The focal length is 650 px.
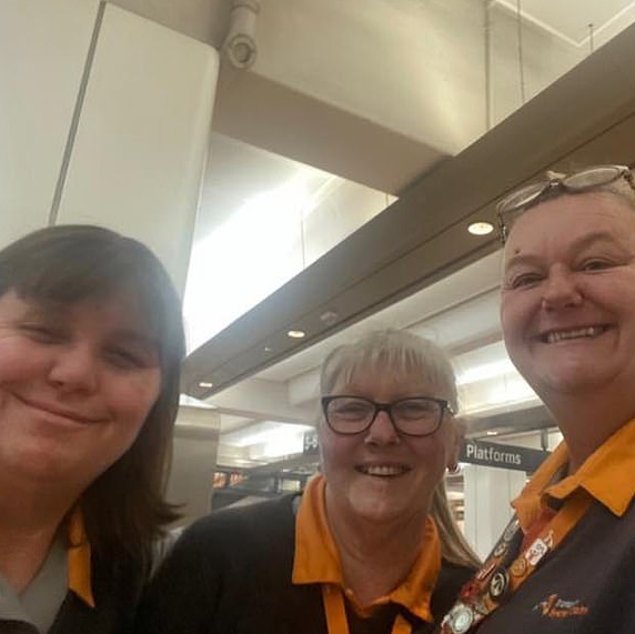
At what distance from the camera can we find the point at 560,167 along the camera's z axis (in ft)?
2.03

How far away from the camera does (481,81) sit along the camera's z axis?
1.66m

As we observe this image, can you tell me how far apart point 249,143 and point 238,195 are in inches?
23.1

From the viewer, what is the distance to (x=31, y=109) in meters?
1.19

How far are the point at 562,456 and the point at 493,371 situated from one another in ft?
3.09

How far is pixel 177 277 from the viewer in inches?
49.9

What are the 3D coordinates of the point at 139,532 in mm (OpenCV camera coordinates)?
(-204, 247, 748)

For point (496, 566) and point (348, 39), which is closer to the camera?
point (496, 566)

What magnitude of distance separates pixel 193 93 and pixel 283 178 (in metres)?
0.94

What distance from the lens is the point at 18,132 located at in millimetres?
1166

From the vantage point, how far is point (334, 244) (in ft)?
7.36

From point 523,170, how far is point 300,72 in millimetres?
720

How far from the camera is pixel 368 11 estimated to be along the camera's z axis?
1610 millimetres

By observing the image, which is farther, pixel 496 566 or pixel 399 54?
pixel 399 54

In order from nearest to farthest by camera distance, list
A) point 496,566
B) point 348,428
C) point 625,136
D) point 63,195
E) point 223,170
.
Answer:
point 625,136 → point 496,566 → point 348,428 → point 63,195 → point 223,170

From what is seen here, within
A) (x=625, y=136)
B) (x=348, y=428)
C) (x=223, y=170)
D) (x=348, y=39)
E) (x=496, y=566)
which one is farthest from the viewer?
(x=223, y=170)

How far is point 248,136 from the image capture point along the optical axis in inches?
67.1

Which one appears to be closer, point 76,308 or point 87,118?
point 76,308

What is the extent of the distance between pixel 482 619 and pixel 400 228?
139 centimetres

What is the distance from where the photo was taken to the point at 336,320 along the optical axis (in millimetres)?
2226

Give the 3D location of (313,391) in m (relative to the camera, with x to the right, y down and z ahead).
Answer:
(-0.01, 0.13, 1.12)

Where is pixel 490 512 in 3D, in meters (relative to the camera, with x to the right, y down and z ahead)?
(0.24, 0.27, 0.93)

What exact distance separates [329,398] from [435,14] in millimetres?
1105
